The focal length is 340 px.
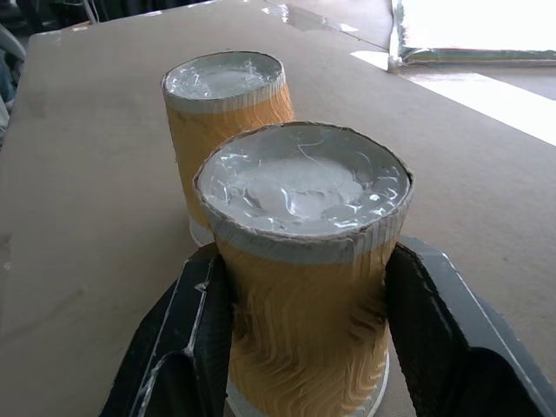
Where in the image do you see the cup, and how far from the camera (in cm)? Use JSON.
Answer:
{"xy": [304, 200], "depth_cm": 7.9}

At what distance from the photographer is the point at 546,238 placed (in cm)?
15.7

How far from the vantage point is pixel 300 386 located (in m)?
0.086

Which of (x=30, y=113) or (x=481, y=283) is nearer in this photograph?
(x=481, y=283)

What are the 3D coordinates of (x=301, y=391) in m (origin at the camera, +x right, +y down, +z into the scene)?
(0.008, 0.047, 0.087)

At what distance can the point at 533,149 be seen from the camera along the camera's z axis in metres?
0.205

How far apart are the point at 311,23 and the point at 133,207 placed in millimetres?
357

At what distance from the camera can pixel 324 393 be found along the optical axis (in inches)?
3.43

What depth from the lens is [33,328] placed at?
0.503 ft

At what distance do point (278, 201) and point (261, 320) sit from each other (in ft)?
0.092

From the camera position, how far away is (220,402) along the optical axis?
0.072m

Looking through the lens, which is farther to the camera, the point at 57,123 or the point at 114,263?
the point at 57,123

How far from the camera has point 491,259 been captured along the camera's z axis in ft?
0.498

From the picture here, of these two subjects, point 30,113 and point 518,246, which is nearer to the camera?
point 518,246

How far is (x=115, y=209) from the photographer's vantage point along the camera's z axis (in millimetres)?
208

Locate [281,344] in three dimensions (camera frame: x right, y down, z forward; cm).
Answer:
(0.2, 3.3, 8.1)

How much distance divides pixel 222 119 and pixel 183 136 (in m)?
0.021
